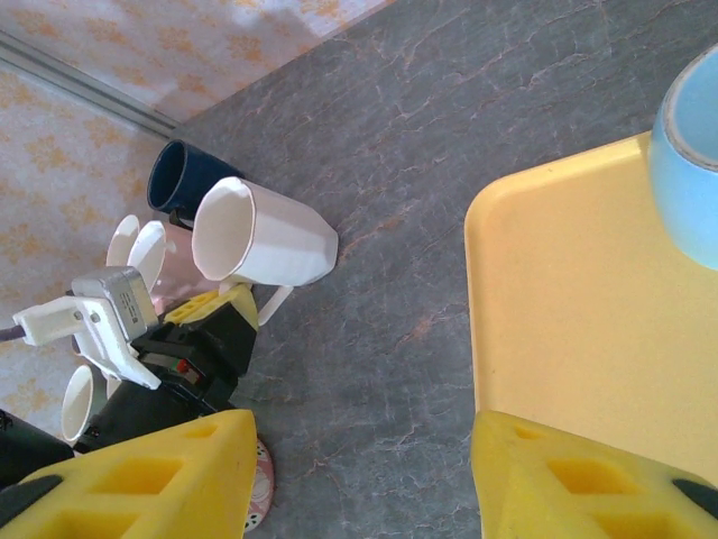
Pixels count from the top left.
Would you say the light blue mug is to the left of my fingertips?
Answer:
No
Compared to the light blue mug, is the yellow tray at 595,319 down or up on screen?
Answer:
Down
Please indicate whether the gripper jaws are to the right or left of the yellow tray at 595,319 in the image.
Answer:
Left
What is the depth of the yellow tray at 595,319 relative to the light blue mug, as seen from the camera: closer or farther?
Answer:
Farther
